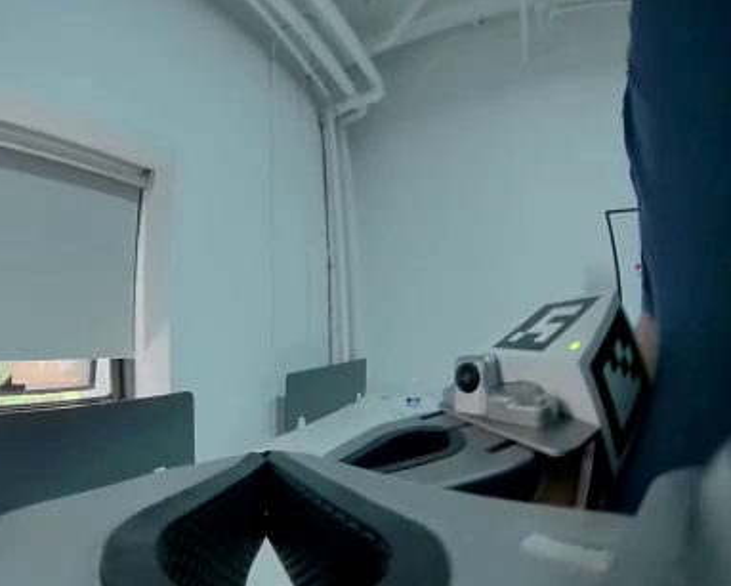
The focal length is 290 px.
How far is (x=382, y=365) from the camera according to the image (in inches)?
71.94

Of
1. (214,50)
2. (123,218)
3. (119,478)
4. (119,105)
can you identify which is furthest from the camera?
(214,50)

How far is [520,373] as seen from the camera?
0.153 meters

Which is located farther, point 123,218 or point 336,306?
point 336,306

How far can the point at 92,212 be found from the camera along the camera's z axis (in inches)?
24.73

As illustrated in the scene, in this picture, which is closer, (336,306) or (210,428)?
(210,428)

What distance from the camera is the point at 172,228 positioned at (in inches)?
29.42

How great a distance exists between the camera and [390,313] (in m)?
1.866

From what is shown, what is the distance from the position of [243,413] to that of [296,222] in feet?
3.211

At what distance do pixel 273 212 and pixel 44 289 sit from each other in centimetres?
98.8

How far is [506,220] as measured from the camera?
176.9 cm

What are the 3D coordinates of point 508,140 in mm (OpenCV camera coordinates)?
(975, -979, 1814)

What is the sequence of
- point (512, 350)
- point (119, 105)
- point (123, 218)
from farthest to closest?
point (123, 218) → point (119, 105) → point (512, 350)

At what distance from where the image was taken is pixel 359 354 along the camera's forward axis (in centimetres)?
178.9

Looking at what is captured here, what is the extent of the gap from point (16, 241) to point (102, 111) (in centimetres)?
46.5

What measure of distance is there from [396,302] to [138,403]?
1.555 meters

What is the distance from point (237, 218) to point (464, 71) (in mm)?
2068

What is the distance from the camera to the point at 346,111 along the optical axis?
1.919m

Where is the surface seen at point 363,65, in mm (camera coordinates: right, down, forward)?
(77, -1463, 1660)

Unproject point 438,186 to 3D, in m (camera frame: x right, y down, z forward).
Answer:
(0.488, -0.687, 1.897)

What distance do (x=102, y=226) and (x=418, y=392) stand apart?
180.0 centimetres

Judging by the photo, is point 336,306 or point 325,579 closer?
point 325,579

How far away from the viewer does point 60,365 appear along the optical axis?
2.165ft
